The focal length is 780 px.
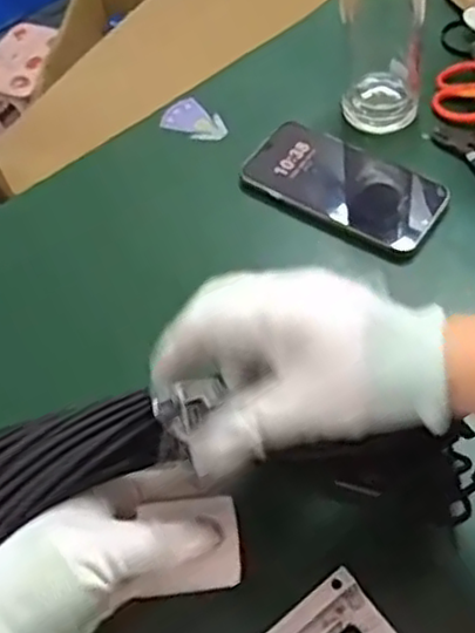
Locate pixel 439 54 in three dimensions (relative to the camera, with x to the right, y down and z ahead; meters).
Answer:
(0.185, -0.241, 0.689)

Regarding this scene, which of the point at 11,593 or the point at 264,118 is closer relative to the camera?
the point at 11,593

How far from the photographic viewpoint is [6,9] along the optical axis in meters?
1.956

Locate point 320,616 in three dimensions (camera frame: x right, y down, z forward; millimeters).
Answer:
(46, 164, 443)

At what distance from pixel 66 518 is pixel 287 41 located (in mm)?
451

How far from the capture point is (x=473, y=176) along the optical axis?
0.610m

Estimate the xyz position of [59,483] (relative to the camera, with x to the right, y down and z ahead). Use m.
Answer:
(-0.090, 0.084, 0.410)

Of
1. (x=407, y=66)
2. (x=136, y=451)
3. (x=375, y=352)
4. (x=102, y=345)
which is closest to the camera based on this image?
(x=375, y=352)

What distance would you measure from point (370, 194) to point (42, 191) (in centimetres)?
32.0

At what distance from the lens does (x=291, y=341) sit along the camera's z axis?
0.354 metres

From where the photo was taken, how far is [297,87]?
0.664m

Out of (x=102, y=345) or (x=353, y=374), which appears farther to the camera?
(x=102, y=345)

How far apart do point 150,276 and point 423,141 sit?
0.272 meters

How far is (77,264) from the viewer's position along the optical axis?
70.8cm

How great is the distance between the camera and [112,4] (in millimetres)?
1697

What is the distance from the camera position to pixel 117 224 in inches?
27.92

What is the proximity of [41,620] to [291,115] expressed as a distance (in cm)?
45.8

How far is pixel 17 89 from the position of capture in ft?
5.200

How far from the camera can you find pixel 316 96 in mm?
662

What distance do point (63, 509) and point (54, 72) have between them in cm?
125.7

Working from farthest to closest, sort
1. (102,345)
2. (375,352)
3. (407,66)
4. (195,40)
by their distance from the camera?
(195,40) > (102,345) > (407,66) > (375,352)

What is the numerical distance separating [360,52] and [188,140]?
0.557ft

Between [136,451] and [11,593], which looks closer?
[11,593]
